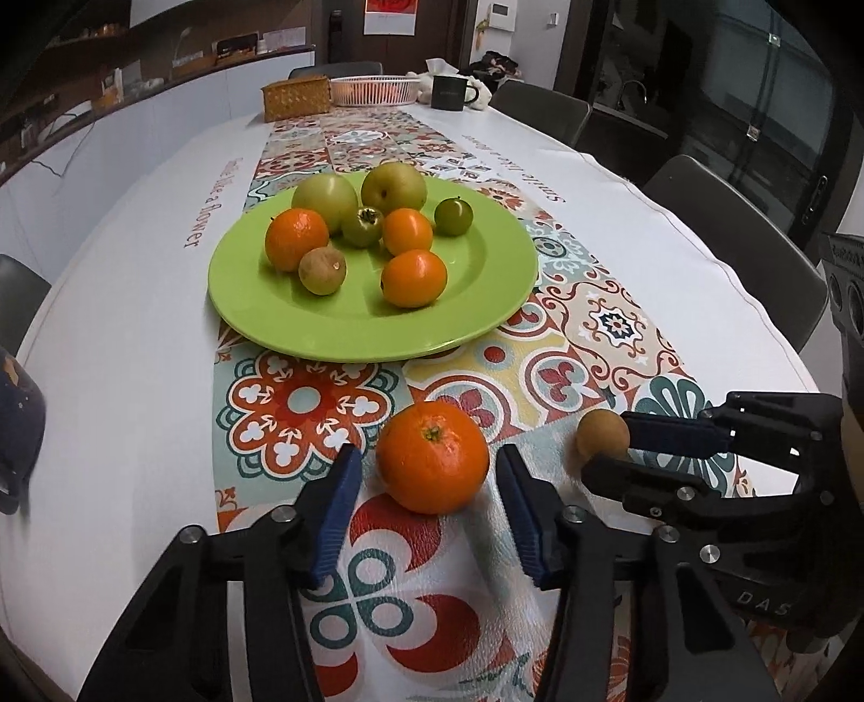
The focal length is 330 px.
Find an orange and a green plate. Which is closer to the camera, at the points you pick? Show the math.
Orange: at (430, 452), depth: about 10.3 cm
Green plate: at (349, 325), depth: about 15.8 cm
Compare the depths: 10.3 < 15.8
Closer to the camera: orange
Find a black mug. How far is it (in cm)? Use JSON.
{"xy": [448, 88], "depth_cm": 58.7}
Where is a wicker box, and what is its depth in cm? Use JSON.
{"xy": [295, 96], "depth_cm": 51.1}
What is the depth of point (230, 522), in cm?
10.8
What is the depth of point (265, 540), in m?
0.07
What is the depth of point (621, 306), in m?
0.21
